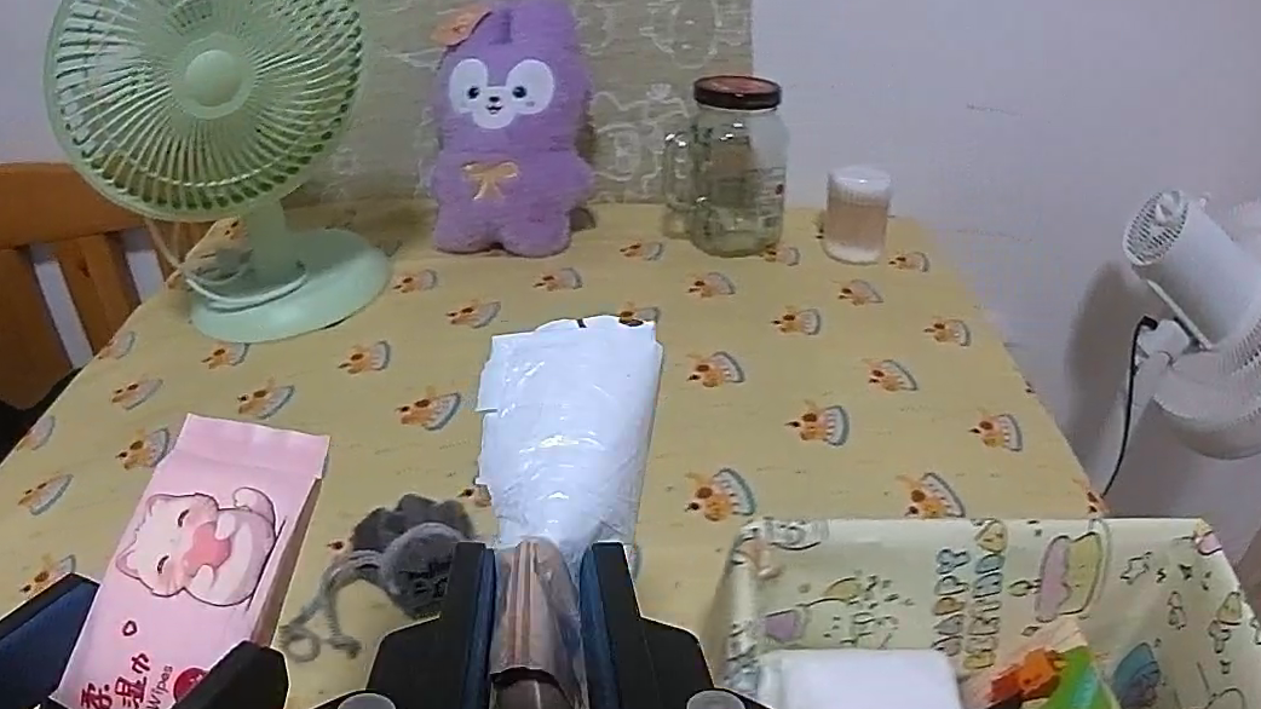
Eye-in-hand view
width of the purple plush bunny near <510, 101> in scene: 11.6cm
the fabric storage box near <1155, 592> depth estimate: 20.6cm
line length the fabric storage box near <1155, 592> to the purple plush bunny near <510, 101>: 54.5cm
